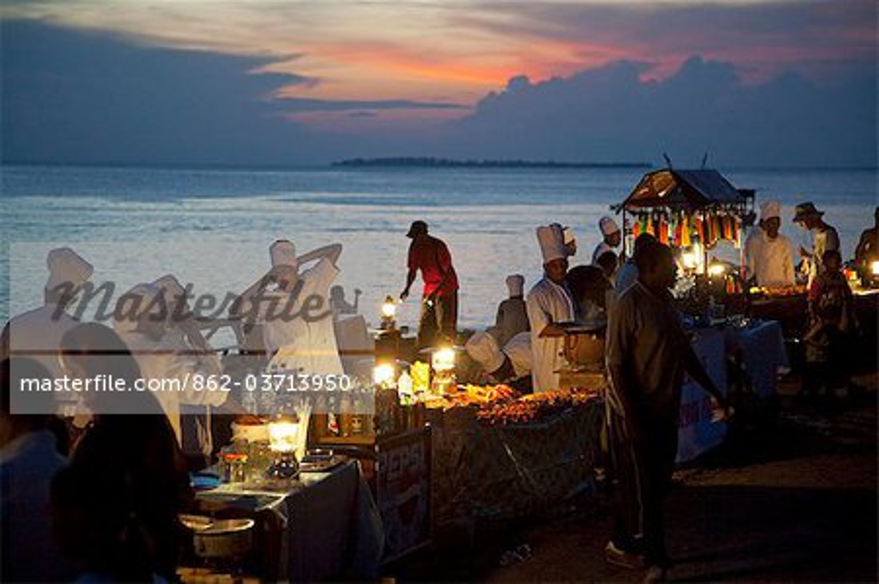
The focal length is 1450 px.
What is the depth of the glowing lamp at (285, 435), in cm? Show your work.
Edge pixels: (283, 417), (283, 453)
Real size ≈ 19.4 cm
Apparent size = 453 - 417 = 36 px
Depth = focal length × real size / apparent size = 1450 × 19.4 / 36 = 781.4 cm
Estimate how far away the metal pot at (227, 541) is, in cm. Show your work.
Edge pixels: (193, 538), (252, 538)
Real size ≈ 27.6 cm
Apparent size = 252 - 193 = 59 px
Depth = focal length × real size / apparent size = 1450 × 27.6 / 59 = 678.3 cm
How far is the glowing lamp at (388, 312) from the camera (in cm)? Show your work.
Edge pixels: (389, 294), (388, 330)
Real size ≈ 39.5 cm
Apparent size = √((389 - 388)² + (330 - 294)²) = 36 px
Depth = focal length × real size / apparent size = 1450 × 39.5 / 36 = 1591.0 cm
